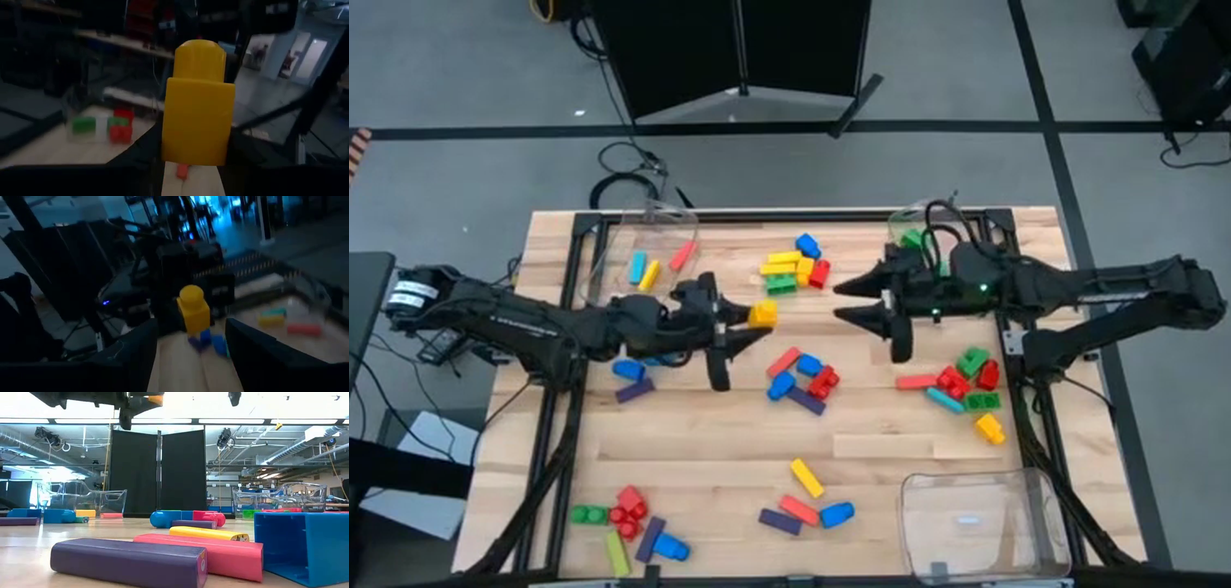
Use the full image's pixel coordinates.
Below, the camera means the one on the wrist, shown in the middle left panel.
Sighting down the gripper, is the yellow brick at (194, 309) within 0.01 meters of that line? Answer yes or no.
No.
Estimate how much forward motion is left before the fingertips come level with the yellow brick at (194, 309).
3.8 inches from the fingertips.
